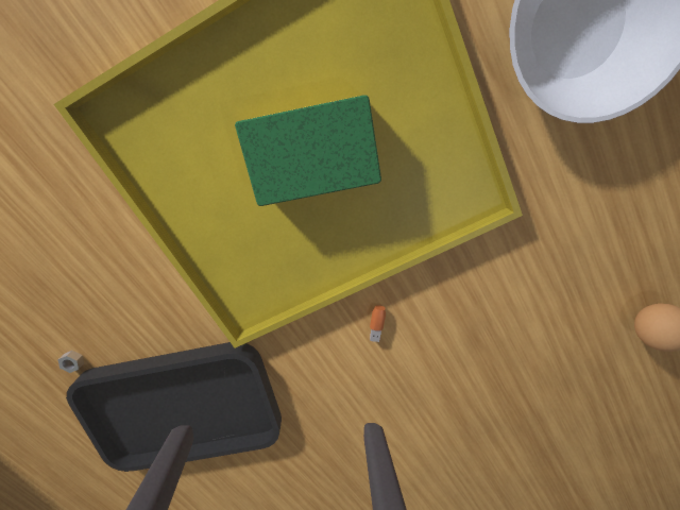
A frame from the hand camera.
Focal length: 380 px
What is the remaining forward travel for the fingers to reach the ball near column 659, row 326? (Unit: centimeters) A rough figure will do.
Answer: 18 cm
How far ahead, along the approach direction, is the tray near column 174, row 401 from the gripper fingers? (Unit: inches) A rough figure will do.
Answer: 9 in
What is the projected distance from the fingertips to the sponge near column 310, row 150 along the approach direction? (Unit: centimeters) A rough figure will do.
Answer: 18 cm
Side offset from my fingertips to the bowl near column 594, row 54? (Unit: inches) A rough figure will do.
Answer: 8 in to the right
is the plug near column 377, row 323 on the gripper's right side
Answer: yep
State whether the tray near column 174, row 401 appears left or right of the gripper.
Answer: left
